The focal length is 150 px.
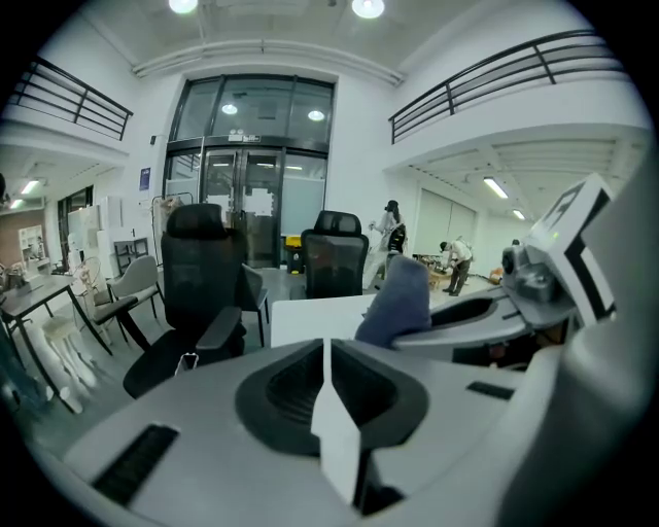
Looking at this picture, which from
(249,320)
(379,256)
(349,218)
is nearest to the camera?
(349,218)

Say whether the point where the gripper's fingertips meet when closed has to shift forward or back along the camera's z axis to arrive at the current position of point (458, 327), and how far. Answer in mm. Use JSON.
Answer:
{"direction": "back", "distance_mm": 25}

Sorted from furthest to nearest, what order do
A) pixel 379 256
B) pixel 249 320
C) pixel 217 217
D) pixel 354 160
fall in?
pixel 354 160
pixel 379 256
pixel 249 320
pixel 217 217

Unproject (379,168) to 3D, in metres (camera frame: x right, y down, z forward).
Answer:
(1.131, -2.056, 2.955)

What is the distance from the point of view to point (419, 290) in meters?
0.120

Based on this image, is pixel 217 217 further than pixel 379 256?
No

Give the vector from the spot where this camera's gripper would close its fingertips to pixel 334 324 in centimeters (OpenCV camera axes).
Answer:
(1.4, 14.5, 36.7)

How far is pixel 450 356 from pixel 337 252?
104.0 centimetres

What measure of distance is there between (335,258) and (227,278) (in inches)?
27.67

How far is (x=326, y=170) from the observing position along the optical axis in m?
2.964

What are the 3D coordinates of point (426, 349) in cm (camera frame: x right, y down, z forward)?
(7.1, 6.2, 9.1)

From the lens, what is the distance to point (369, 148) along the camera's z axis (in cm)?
278.3

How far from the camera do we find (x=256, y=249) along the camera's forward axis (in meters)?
3.118

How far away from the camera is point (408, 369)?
60 mm

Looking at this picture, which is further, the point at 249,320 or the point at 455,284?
the point at 455,284

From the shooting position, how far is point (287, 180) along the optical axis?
2890 mm

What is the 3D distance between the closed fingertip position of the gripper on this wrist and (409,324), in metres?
0.062

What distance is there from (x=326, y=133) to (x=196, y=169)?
9.246 feet

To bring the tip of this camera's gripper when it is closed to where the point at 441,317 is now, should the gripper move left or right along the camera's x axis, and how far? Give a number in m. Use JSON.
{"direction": "right", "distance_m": 0.106}

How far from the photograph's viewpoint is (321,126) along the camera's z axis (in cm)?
269.3

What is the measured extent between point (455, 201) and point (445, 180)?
893 mm

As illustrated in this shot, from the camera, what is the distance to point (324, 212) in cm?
106.1

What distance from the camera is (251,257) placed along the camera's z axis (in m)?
3.140

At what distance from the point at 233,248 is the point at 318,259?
56.0cm

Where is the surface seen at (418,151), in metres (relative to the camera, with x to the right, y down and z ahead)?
(1.509, -1.842, 2.014)

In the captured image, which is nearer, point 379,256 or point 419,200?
point 379,256

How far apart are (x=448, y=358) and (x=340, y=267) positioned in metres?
1.051
